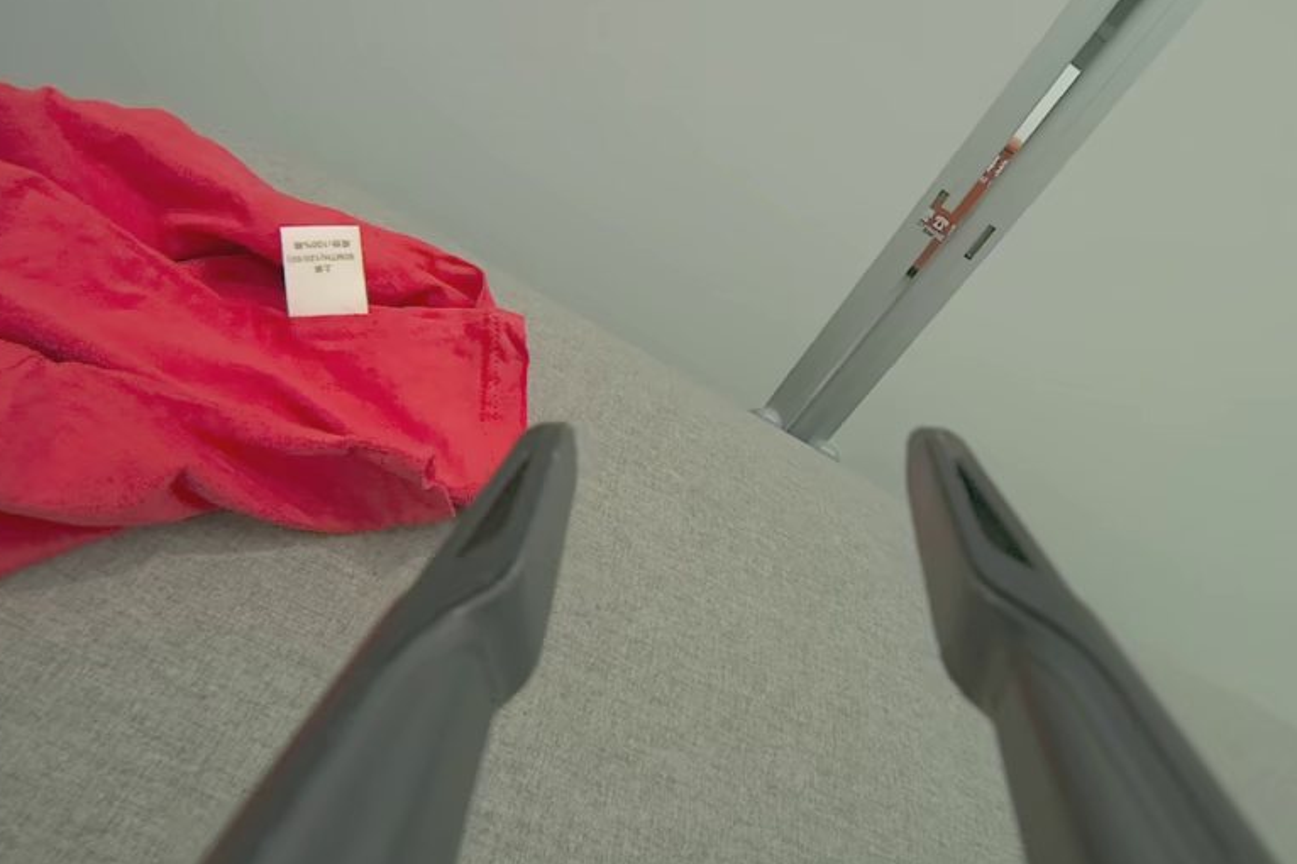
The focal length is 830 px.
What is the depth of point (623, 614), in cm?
29.3
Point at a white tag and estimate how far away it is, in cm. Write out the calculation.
Position in the image: (325, 271)
Edge pixels: (322, 225), (325, 315)
Size in the image = √((325 − 322)² + (315 − 225)²) = 90 px
Physical size ≈ 3.1 cm
Depth = focal length × physical size / size in the image = 830 × 3.1 / 90 = 28.6 cm
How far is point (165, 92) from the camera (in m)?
0.686
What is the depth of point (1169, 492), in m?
0.822
